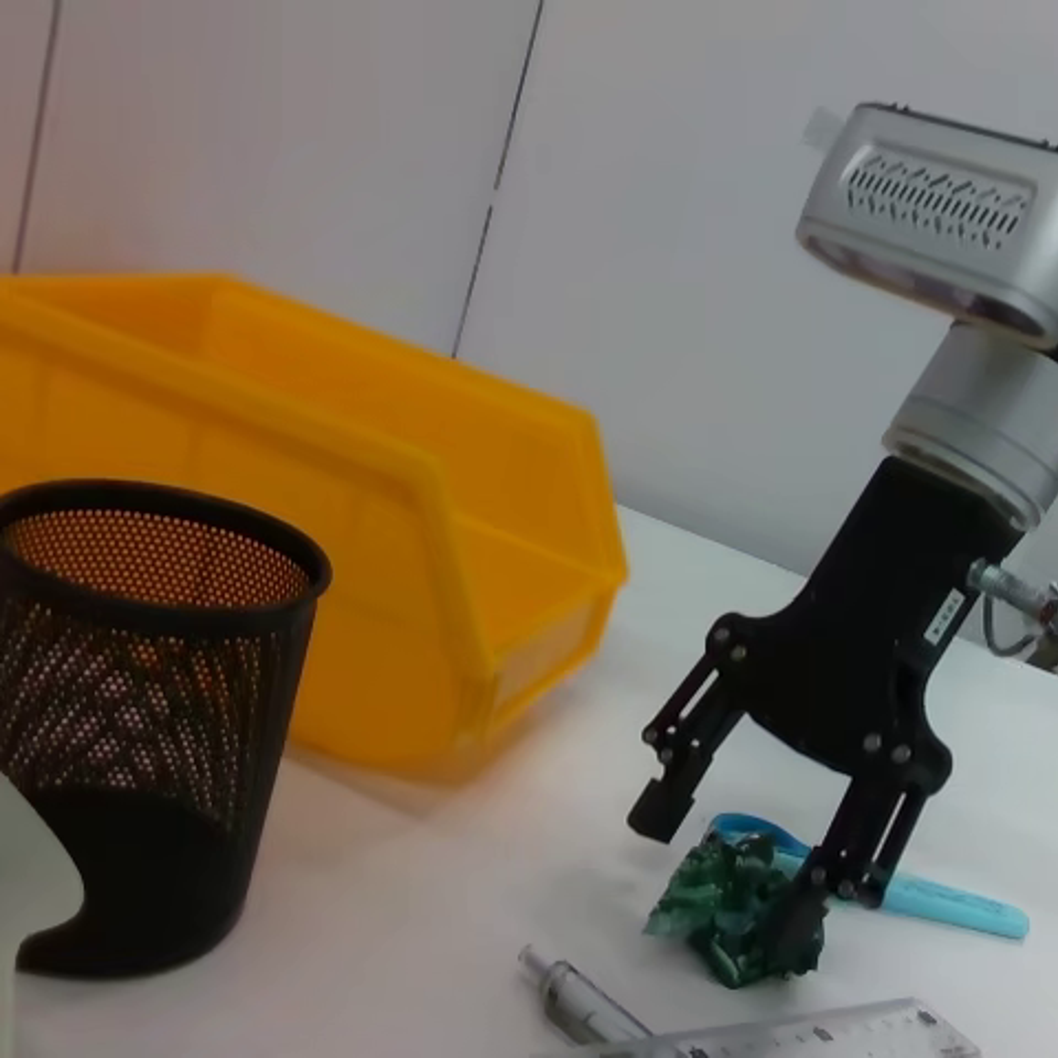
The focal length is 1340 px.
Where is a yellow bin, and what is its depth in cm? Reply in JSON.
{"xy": [508, 541], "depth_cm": 54.0}
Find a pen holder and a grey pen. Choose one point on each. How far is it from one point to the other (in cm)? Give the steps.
Pen holder: at (139, 765), depth ≈ 32.3 cm
Grey pen: at (580, 1008), depth ≈ 37.0 cm
Gap across the image ≈ 12.6 cm
Depth gap = 37.0 − 32.3 = 4.7 cm
Total distance = √(gap across the image² + depth gap²) = √(12.6² + 4.7²) = 13.4 cm
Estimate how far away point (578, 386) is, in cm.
85.2
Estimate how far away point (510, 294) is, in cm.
84.5
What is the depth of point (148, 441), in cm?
44.5
